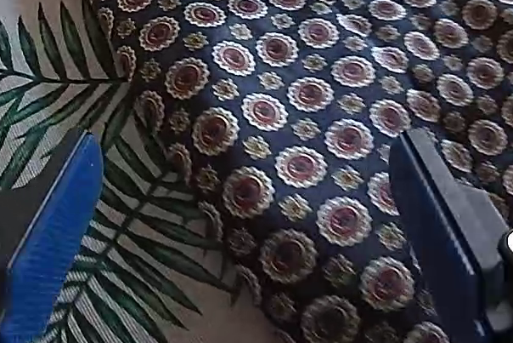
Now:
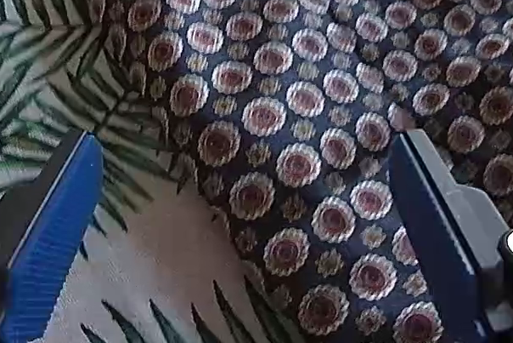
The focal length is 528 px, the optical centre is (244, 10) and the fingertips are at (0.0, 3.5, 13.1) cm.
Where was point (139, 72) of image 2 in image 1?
[181, 152]
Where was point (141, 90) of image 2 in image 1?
[181, 169]
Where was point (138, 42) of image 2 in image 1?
[180, 114]
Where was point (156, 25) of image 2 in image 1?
[203, 95]
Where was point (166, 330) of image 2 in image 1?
out of view
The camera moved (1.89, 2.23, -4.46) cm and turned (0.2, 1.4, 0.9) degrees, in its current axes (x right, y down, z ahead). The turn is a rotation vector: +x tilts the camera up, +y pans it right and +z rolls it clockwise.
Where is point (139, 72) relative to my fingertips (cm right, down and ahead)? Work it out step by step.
Same point in image 1: (181, 152)
Lens distortion: small
Corrected for the turn = (181, 152) rotated by (-0.2, -1.4, -0.9) degrees = (170, 156)
Disparity in y = 156 - 72 = 84 px
Pixels from centre = 156 - 10 = 146 px
Depth = (focal length · move down - pixels from centre · move ahead) / disparity = (528 · 2.23 - 146 · (-4.46)) / 84 = (1177.44 - (-651.16)) / 84 = 1828.6 / 84 = 21.8 cm
Right of the camera = (x - centre x) · depth / focal length = (139 - 244) · 21.8 / 528 = -4.3 cm
Down from the camera = (y - centre y) · depth / focal length = (72 - 10) · 21.8 / 528 = 2.6 cm
From the fingertips = (right, down, depth) - fingertips = (-4.3, 2.6, 21.8) - (0.0, 3.5, 13.1) = (-4.3, -0.9, 8.7) cm
Between the fingers? no
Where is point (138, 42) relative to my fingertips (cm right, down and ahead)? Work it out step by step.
Same point in image 1: (180, 114)
Lens distortion: small
Corrected for the turn = (180, 114) rotated by (-0.2, -1.4, -0.9) degrees = (168, 117)
Disparity in y = 117 - 42 = 75 px
Pixels from centre = 117 - 10 = 107 px
Depth = (focal length · move down - pixels from centre · move ahead) / disparity = (528 · 2.23 - 107 · (-4.46)) / 75 = (1177.44 - (-477.22)) / 75 = 1654.66 / 75 = 22.1 cm
Right of the camera = (x - centre x) · depth / focal length = (138 - 244) · 22.1 / 528 = -4.4 cm
Down from the camera = (y - centre y) · depth / focal length = (42 - 10) · 22.1 / 528 = 1.3 cm
From the fingertips = (right, down, depth) - fingertips = (-4.4, 1.3, 22.1) - (0.0, 3.5, 13.1) = (-4.4, -2.2, 9.0) cm
Between the fingers? no
